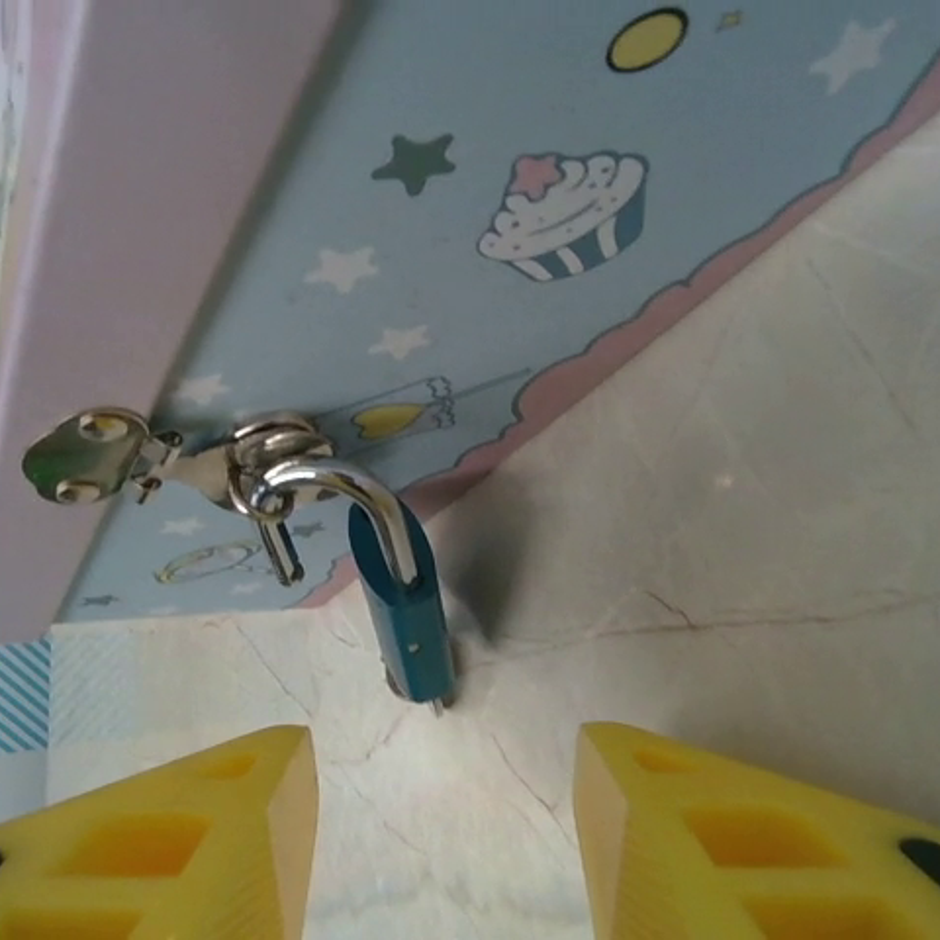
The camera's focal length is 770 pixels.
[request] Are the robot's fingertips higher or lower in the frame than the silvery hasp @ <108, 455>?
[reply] The robot's fingertips are lower in the frame.
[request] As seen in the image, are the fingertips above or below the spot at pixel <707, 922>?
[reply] The fingertips appear above the spot at pixel <707, 922> in the image.
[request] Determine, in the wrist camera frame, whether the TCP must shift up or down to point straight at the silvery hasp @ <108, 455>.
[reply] In the wrist camera image, pointing straight at the silvery hasp @ <108, 455> requires the gripper to move up.
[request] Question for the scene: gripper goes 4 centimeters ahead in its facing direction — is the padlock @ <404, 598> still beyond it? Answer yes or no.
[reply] no
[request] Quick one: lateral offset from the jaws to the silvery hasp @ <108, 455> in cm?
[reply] The off-center distance of the silvery hasp @ <108, 455> from the gripper centerline is 4 centimeters to the left.
